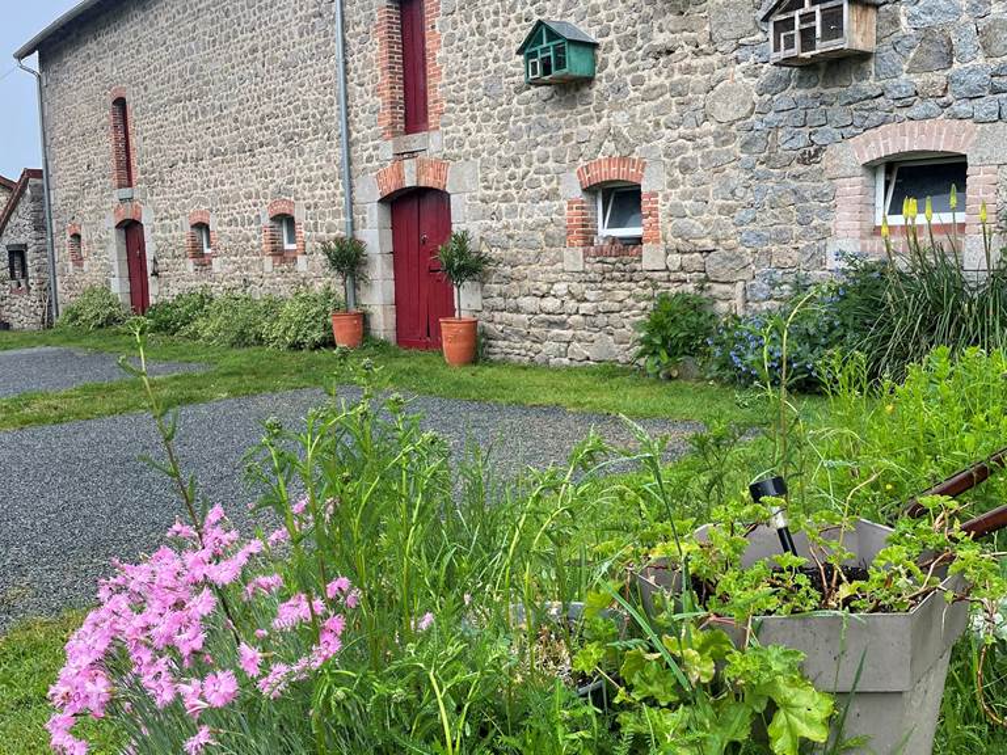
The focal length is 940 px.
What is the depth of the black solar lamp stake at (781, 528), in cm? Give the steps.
Edge pixels: (772, 476), (785, 553)
Real span ≈ 15.4 cm
Span in the image = √((785 − 772)² + (553 − 476)²) = 78 px
Depth = focal length × real span / span in the image = 940 × 15.4 / 78 = 185.6 cm
